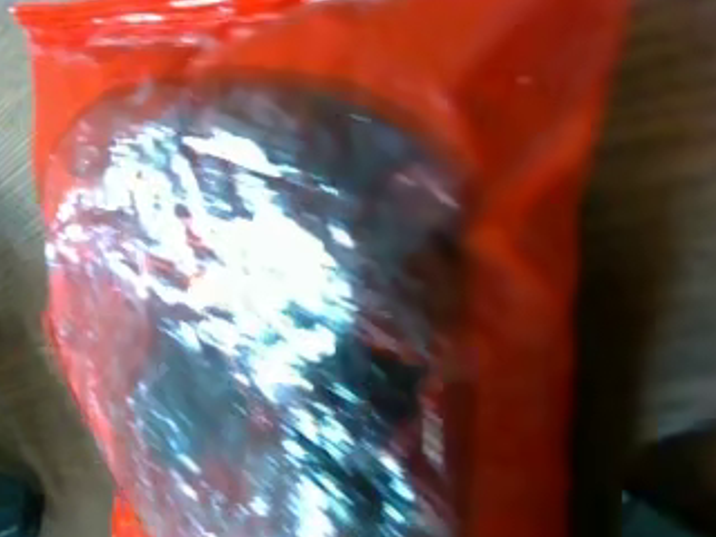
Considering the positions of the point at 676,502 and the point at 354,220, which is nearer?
the point at 354,220

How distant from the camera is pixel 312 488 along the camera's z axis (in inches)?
3.35

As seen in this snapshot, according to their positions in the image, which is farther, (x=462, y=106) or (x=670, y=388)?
(x=670, y=388)

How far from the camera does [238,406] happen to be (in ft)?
0.293

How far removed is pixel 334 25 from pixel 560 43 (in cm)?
2.4

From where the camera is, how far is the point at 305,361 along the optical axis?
82mm

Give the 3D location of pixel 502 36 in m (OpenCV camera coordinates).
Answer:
(0.015, -0.024, 0.077)

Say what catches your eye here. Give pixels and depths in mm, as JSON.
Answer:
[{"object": "bag", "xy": [309, 296], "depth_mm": 80}]

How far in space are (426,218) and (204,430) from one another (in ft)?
0.139

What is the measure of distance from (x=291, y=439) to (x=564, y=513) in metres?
0.038

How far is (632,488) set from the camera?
0.328 ft

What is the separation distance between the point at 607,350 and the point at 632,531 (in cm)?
2.2

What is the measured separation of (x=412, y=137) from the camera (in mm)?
74

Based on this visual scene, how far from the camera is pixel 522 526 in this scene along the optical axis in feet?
0.286

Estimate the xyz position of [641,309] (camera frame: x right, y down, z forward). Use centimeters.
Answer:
(3.5, 0.5, 9.6)

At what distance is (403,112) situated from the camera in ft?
0.245

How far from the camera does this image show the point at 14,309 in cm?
21.2
